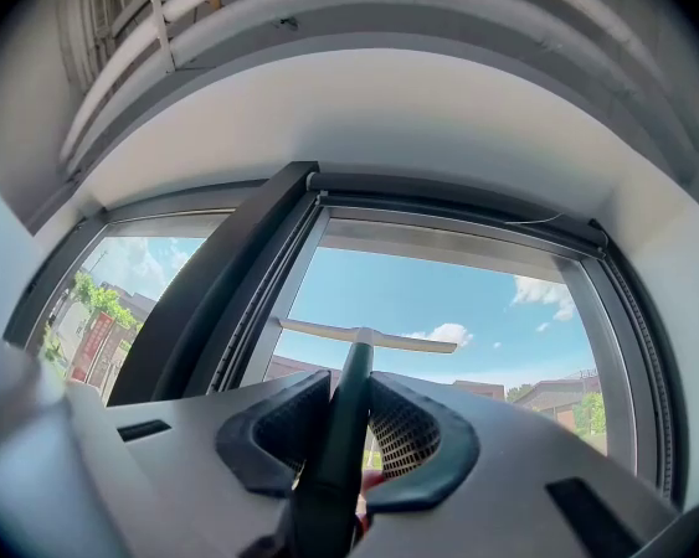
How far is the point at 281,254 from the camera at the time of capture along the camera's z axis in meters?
0.27

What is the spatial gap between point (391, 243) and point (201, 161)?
65.2 centimetres

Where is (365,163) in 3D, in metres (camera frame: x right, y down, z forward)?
(0.040, -0.288, 0.420)

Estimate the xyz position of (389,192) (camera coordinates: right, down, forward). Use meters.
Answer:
(0.079, -0.173, 0.351)

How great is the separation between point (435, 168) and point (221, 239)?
47.3 cm

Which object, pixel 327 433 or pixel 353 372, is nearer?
pixel 327 433

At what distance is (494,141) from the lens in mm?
302

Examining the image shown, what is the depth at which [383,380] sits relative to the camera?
0.10 m

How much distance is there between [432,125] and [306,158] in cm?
31.4

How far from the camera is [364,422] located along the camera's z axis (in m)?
0.09

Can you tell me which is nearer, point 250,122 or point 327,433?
point 327,433

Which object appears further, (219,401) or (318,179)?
(318,179)

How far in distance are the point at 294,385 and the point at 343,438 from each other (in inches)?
1.39

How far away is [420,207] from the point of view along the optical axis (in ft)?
1.11

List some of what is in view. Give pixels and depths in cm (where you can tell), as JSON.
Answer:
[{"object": "blade", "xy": [366, 336]}, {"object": "handle", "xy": [344, 406], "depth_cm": 9.4}]

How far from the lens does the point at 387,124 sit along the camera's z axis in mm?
338

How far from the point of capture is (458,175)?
39.0cm

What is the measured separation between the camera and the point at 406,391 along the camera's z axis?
8.0 centimetres
